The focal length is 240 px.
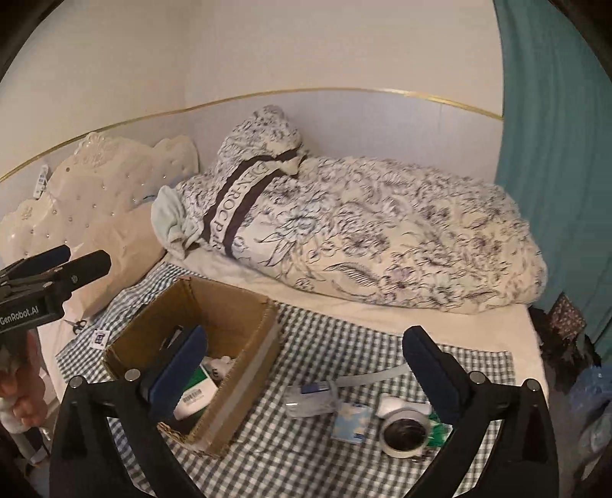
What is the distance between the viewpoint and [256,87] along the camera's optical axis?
3.732 ft

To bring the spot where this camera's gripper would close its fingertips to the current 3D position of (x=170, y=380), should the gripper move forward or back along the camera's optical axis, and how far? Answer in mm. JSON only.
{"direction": "back", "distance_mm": 57}

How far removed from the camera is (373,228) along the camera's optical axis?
57.9 cm

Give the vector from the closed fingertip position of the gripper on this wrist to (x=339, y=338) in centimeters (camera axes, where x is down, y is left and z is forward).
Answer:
(14.4, -7.3, 37.1)

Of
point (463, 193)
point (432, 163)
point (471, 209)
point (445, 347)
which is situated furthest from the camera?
point (432, 163)

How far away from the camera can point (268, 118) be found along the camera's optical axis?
0.913 metres

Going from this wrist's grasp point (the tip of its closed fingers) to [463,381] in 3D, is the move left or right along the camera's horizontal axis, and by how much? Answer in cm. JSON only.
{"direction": "right", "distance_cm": 5.7}

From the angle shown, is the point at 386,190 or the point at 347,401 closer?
the point at 347,401

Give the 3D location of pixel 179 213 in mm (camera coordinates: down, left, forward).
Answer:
(-162, 470, 779)

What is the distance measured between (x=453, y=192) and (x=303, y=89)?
945 millimetres

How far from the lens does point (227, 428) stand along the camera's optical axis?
26.4 centimetres

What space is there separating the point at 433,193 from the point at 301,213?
43.2cm

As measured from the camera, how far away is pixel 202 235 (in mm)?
675

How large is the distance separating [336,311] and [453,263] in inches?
12.73

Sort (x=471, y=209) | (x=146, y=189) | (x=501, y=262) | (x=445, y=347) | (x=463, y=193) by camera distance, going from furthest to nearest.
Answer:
(x=146, y=189)
(x=463, y=193)
(x=471, y=209)
(x=501, y=262)
(x=445, y=347)

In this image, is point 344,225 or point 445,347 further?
point 344,225

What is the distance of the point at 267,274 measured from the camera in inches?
25.01

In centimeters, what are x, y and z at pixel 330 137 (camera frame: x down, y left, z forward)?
(-63.3, -13.0, 113.6)

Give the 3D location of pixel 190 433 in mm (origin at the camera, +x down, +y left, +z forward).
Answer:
(209, 137, 196)

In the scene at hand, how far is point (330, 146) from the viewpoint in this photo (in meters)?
1.161

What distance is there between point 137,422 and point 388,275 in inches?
21.69

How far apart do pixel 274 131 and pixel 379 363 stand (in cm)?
88.5

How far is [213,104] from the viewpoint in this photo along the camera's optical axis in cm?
130.6

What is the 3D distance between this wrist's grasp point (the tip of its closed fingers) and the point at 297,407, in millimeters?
282

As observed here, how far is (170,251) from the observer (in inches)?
30.05

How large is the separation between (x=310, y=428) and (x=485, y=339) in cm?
46.0
